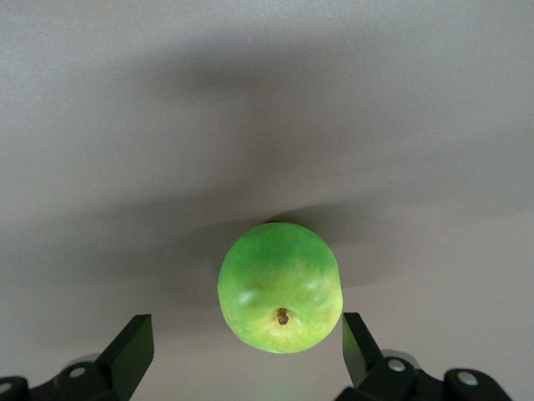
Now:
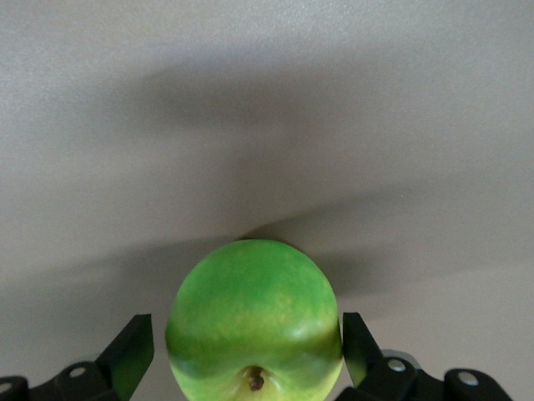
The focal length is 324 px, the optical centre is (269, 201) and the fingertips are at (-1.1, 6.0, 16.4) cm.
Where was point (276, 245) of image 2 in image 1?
[293, 226]
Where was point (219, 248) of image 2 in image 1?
[253, 229]
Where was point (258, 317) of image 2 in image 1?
[284, 273]
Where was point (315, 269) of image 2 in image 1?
[322, 242]
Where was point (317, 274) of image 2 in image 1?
[323, 245]
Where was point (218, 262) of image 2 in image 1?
[253, 239]
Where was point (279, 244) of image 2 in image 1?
[295, 225]
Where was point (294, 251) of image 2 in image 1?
[306, 230]
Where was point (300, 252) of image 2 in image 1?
[310, 231]
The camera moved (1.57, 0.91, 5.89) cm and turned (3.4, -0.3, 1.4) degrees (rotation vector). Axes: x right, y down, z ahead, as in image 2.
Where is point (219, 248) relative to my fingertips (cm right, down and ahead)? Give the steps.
Same point in image 1: (253, 229)
Lens distortion: small
With the camera's turn undone = (253, 229) rotated by (-3.4, 0.3, -1.4) degrees = (256, 249)
Disparity in x = 256 − 219 = 37 px
Pixels from centre = 256 − 269 = -13 px
Depth = (focal length × move right − pixels from centre × move ahead) ÷ disparity = (324 × 1.57 − (-13) × 5.89) ÷ 37 = (508.68 − (-76.57)) ÷ 37 = 585.25 ÷ 37 = 15.8 cm
Right of the camera = (x − centre x) × depth ÷ focal length = (219 − 269) × 15.8 ÷ 324 = -2.4 cm
Down from the camera = (y − centre y) × depth ÷ focal length = (248 − 201) × 15.8 ÷ 324 = 2.3 cm
From the fingertips = (right, down, depth) − fingertips = (-2.4, 2.3, 15.8) − (-1.1, 6.0, 16.4) = (-1.3, -3.7, -0.6) cm
Between the fingers? no
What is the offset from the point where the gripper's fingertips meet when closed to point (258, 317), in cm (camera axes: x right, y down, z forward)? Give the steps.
Same point in image 1: (284, 273)
Lens distortion: small
With the camera's turn undone = (284, 273) rotated by (-3.4, 0.3, -1.4) degrees = (288, 293)
Disparity in x = 288 − 258 = 30 px
Pixels from centre = 288 − 269 = 19 px
Depth = (focal length × move right − pixels from centre × move ahead) ÷ disparity = (324 × 1.57 − 19 × 5.89) ÷ 30 = (508.68 − 111.91) ÷ 30 = 396.77 ÷ 30 = 13.2 cm
Right of the camera = (x − centre x) × depth ÷ focal length = (258 − 269) × 13.2 ÷ 324 = -0.4 cm
Down from the camera = (y − centre y) × depth ÷ focal length = (317 − 201) × 13.2 ÷ 324 = 4.7 cm
From the fingertips = (right, down, depth) − fingertips = (-0.4, 4.7, 13.2) − (-1.1, 6.0, 16.4) = (0.7, -1.3, -3.2) cm
Between the fingers? maybe
